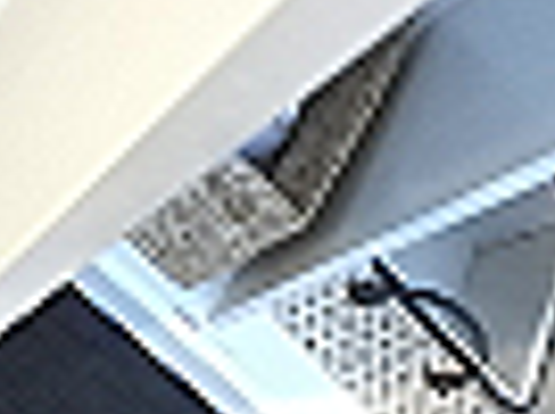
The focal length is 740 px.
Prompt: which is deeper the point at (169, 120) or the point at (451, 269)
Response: point at (451, 269)

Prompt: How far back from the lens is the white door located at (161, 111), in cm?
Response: 12.8

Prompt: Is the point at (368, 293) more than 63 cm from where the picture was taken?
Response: Yes

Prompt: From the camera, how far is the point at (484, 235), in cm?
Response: 113.4

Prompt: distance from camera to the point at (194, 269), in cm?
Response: 78.4

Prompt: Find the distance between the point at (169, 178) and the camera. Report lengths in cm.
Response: 14.1

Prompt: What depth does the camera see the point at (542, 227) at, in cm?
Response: 109.4

